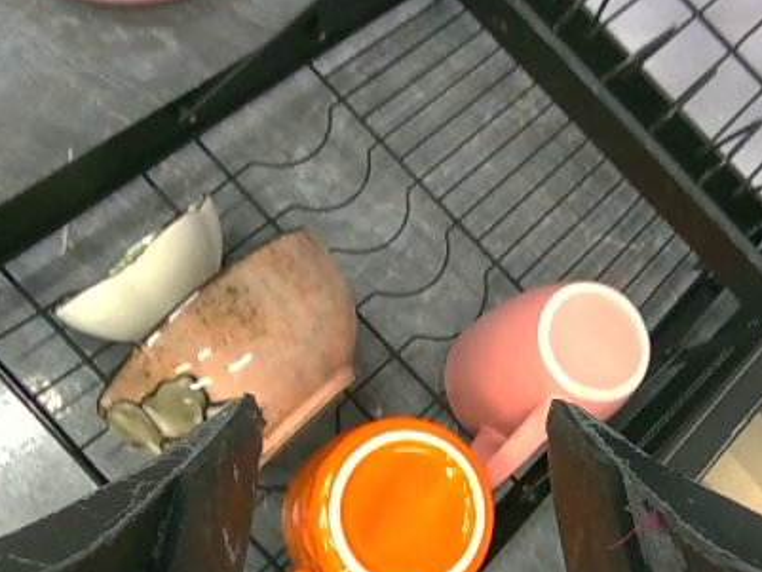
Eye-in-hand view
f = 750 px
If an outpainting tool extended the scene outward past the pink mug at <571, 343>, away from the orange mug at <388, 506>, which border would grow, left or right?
right
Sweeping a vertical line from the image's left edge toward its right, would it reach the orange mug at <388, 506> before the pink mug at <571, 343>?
yes
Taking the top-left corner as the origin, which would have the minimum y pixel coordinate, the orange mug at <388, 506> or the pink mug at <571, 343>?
the pink mug
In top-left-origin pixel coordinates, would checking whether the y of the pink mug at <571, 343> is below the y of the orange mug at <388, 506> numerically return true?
yes
